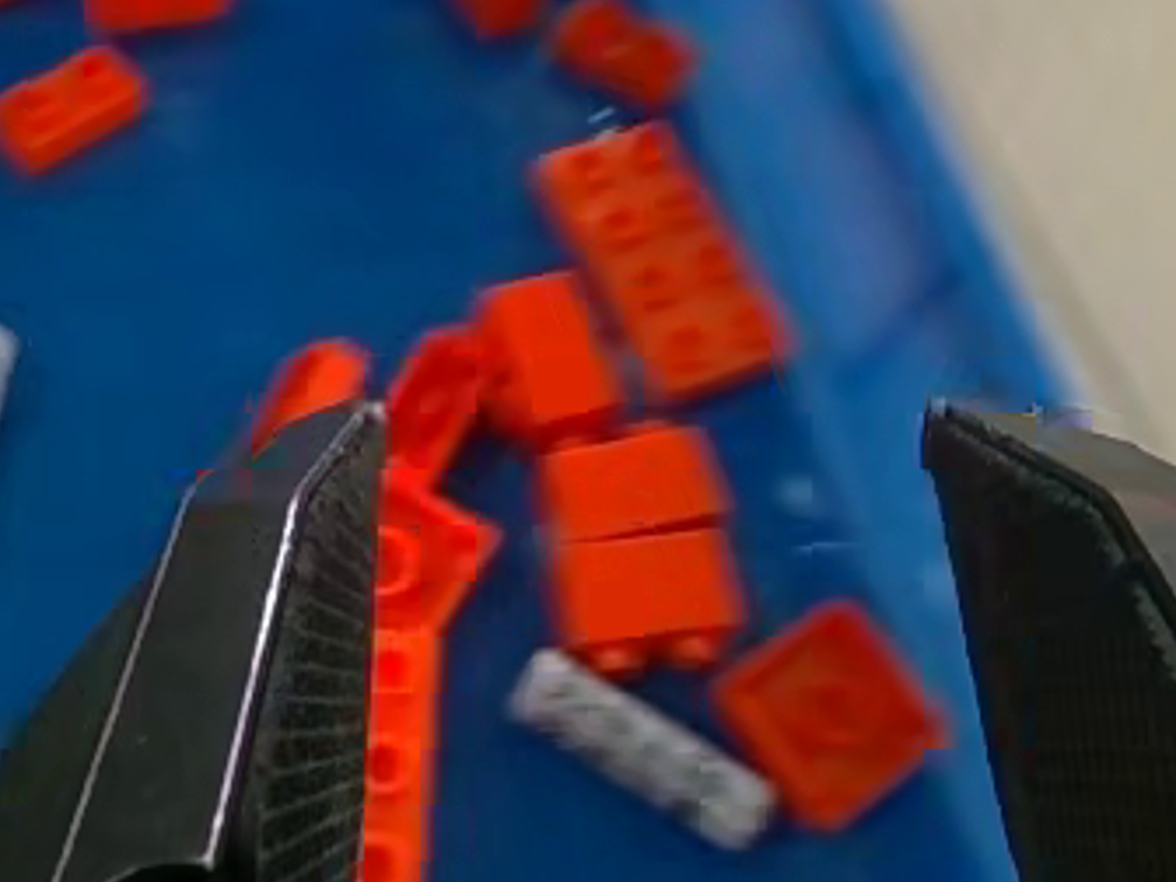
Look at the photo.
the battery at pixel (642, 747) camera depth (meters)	0.237
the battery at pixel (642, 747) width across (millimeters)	15
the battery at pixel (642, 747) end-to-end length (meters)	0.049
